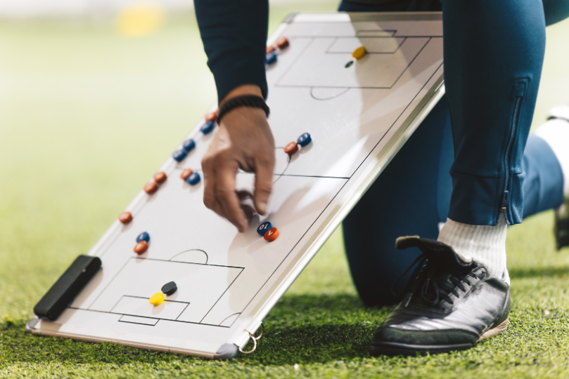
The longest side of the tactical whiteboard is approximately 68.6 centimetres.
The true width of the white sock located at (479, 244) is 9.1 centimetres.
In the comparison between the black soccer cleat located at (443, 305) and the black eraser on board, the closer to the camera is the black soccer cleat.
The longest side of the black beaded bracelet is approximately 6.2 centimetres.
